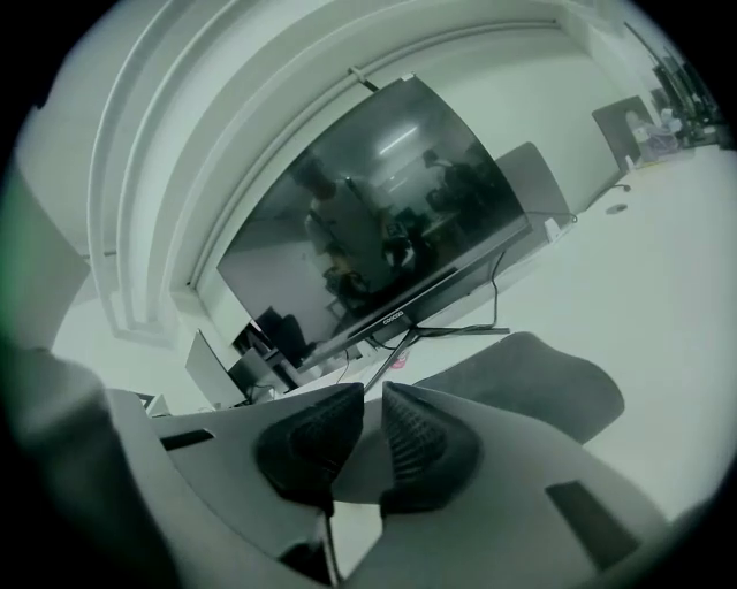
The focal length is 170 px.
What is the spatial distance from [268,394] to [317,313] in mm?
675

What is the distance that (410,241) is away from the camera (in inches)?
11.35

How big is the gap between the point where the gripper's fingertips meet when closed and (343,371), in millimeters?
490

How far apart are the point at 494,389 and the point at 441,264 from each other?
21.0cm

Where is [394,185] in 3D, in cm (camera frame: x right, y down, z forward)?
(3.8, -18.6, 26.3)

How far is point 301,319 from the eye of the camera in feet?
1.239

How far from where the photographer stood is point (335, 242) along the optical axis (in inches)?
12.19

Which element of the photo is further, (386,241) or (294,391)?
(294,391)

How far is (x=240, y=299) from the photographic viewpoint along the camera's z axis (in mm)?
394

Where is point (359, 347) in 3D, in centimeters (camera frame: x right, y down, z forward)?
(-3.7, 15.6, 51.8)

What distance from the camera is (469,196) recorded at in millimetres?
247

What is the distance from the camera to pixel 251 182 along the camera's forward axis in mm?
744

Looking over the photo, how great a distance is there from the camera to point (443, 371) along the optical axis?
27.2cm

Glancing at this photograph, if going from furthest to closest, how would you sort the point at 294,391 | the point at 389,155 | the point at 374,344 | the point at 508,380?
the point at 294,391 → the point at 374,344 → the point at 389,155 → the point at 508,380

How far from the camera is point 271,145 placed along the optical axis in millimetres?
637

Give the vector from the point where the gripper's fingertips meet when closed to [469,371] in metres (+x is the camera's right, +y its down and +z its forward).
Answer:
(0.154, 0.060, 0.128)

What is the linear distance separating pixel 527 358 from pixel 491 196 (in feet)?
0.852

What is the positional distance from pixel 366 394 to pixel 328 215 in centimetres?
37.5

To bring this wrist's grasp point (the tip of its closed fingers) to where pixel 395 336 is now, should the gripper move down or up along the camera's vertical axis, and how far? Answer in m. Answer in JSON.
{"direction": "down", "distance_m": 0.061}

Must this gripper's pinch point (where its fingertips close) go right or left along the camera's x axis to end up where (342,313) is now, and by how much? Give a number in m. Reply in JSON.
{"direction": "left", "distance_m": 0.053}

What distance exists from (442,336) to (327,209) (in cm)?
34.7

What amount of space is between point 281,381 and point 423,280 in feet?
2.335

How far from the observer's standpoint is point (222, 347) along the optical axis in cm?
112.6

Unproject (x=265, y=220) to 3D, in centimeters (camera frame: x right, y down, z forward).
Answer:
(-22.4, -16.1, 31.7)

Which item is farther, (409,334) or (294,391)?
(294,391)

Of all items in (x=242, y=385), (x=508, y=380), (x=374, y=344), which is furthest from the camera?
(x=242, y=385)

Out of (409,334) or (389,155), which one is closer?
(389,155)
